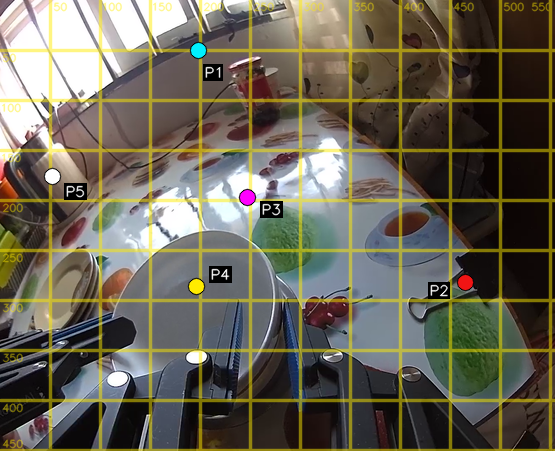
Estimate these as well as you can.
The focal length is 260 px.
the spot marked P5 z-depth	16.5 inches.
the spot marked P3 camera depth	13.2 inches.
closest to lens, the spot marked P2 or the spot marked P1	The spot marked P2.
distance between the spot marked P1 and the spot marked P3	19.6 inches.
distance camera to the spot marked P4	6.3 inches.
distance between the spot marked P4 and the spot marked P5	21.7 inches.
